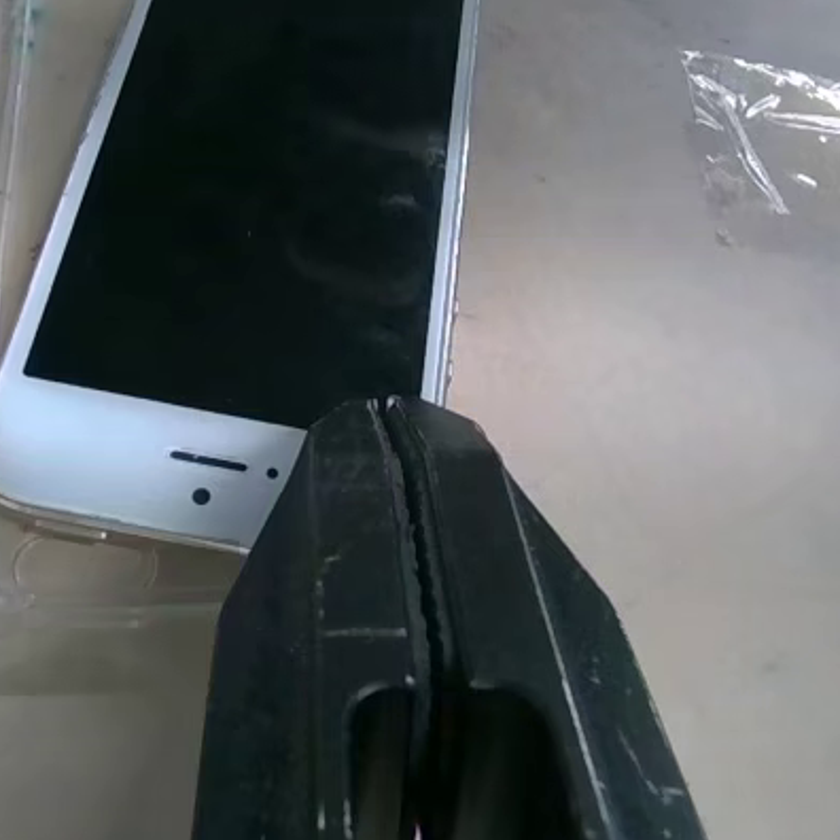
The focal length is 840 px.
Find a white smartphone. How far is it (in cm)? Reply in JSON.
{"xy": [245, 274], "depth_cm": 11.5}
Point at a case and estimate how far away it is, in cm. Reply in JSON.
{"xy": [26, 569], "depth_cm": 9.5}
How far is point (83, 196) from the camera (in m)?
0.12
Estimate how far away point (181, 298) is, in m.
0.11
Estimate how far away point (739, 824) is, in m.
0.10
